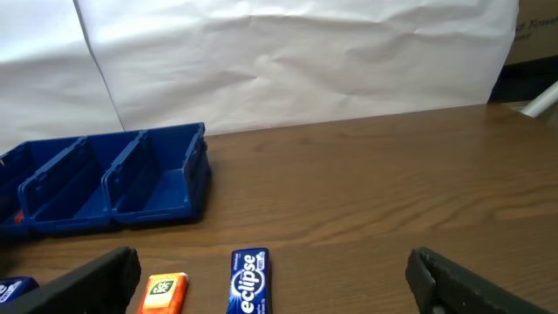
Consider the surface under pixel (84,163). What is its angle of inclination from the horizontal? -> 88 deg.
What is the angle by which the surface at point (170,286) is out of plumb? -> 85 deg.
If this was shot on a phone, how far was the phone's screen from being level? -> 61 deg.
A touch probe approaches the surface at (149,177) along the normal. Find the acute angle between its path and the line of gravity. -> 86 deg.
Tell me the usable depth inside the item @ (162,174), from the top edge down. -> 7.9 centimetres.
